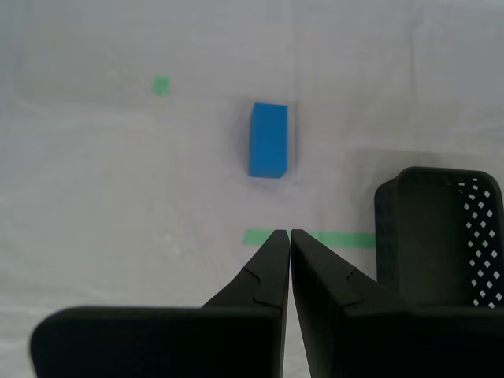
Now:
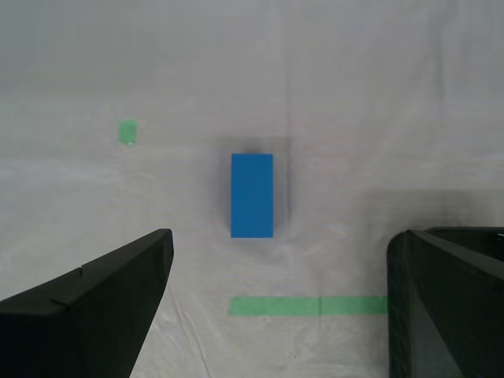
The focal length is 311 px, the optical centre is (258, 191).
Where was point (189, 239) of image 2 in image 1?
[210, 177]
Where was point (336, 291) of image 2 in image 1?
[334, 227]
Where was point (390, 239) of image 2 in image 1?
[377, 188]
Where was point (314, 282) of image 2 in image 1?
[316, 218]
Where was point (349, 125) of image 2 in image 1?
[344, 95]
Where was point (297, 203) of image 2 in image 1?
[302, 154]
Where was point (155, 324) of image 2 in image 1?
[178, 249]
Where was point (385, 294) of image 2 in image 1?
[373, 233]
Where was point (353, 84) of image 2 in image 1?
[347, 63]
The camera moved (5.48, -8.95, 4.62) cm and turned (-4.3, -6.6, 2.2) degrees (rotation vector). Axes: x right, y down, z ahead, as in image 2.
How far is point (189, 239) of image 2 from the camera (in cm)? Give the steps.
Match in image 1: (210, 177)
Lens distortion: small
With the camera's turn undone = (210, 177) rotated by (4.3, 6.6, -2.2) degrees = (245, 155)
Parallax in y = 155 − 239 = -84 px
Pixels from centre = 155 − 191 = -36 px
Depth = (focal length × move down − pixels from centre × move ahead) ÷ parallax = (311 × (-8.95) − (-36) × 4.62) ÷ (-84) = (-2783.45 − (-166.32)) ÷ (-84) = -2617.13 ÷ (-84) = 31.2 cm
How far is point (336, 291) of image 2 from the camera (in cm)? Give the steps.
Match in image 1: (334, 227)
Lens distortion: small
With the camera's turn undone = (334, 227) rotated by (4.3, 6.6, -2.2) degrees = (374, 201)
Parallax in y = 201 − 291 = -90 px
Pixels from centre = 201 − 191 = 10 px
Depth = (focal length × move down − pixels from centre × move ahead) ÷ parallax = (311 × (-8.95) − 10 × 4.62) ÷ (-90) = (-2783.45 − 46.2) ÷ (-90) = -2829.65 ÷ (-90) = 31.4 cm
